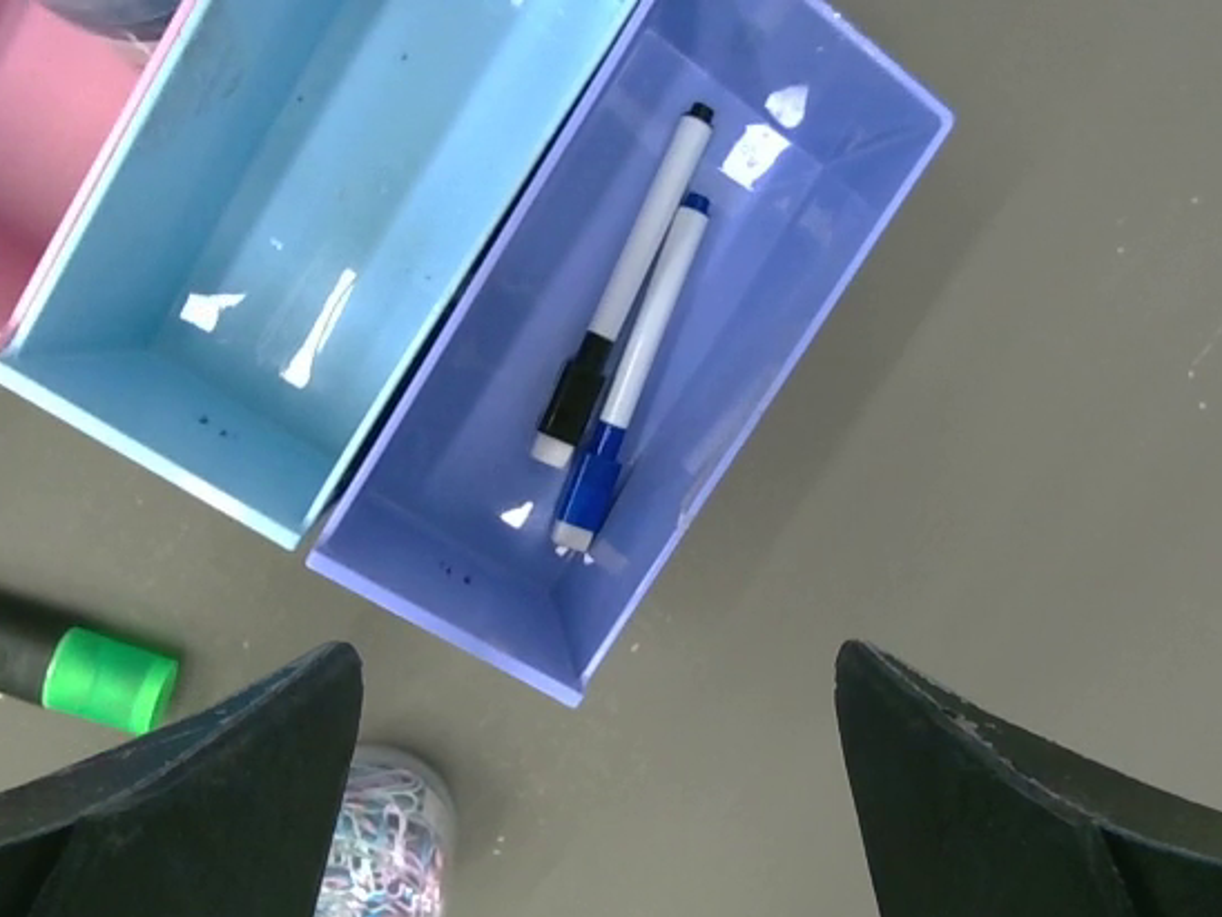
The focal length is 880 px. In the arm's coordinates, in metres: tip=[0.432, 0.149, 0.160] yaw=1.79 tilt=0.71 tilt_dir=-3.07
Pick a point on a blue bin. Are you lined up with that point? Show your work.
Blue bin: pixel (308, 248)
Going straight down, the gripper lands at: (549, 537)
Gap right in the picture ≈ -0.070 m
Gap up in the picture ≈ 0.086 m
Picture right, in the arm's axes = (cos(yaw), sin(yaw)) = (cos(1.79), sin(1.79)) = (-0.217, 0.976)
Picture up, in the arm's axes = (-sin(yaw), cos(yaw)) = (-0.976, -0.217)
Move = gap right × picture right + gap up × picture up = -0.070 × (-0.217, 0.976) + 0.086 × (-0.976, -0.217) = (-0.069, -0.087) m
Goal = tip + move = (0.432, 0.149) + (-0.069, -0.087) = (0.363, 0.062) m
Distance to move = √((-0.069)² + (-0.087)²) = 0.111 m
Lined up (within 0.02 m)? 0.111 ≥ 0.02, so no
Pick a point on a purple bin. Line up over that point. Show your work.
Purple bin: pixel (774, 268)
Going straight down, the gripper lands at: (549, 537)
Gap right in the picture ≈ 0.065 m
Gap up in the picture ≈ 0.082 m
Picture right, in the arm's axes = (cos(yaw), sin(yaw)) = (cos(1.79), sin(1.79)) = (-0.217, 0.976)
Picture up, in the arm's axes = (-sin(yaw), cos(yaw)) = (-0.976, -0.217)
Move = gap right × picture right + gap up × picture up = 0.065 × (-0.217, 0.976) + 0.082 × (-0.976, -0.217) = (-0.094, 0.046) m
Goal = tip + move = (0.432, 0.149) + (-0.094, 0.046) = (0.338, 0.195) m
Distance to move = √((-0.094)² + 0.046²) = 0.105 m
Lined up before the move (within 0.02 m)? 0.105 ≥ 0.02, so no
